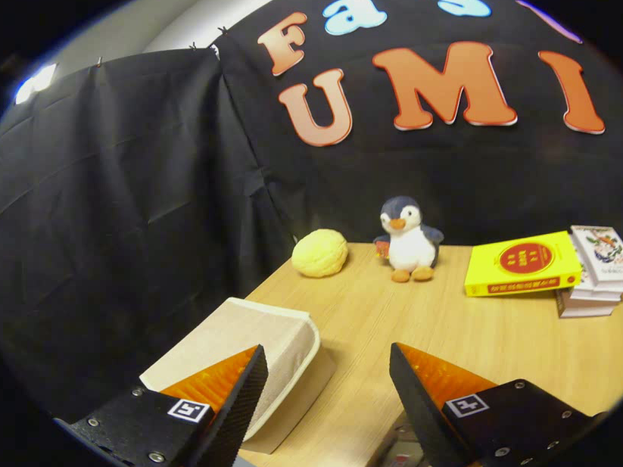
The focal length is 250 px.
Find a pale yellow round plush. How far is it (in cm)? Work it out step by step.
Position in the image: (319, 253)
Edge pixels: (292, 253), (347, 253)
Size in pixels = 347 - 292 = 55 px
Actual size: about 15.6 cm
Depth = focal length * actual size / size in pixels = 250 * 15.6 / 55 = 70.9 cm
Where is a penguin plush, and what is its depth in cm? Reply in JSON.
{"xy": [413, 238], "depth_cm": 57.7}
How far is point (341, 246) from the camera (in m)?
0.698
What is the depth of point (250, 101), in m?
0.898
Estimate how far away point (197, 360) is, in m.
0.291
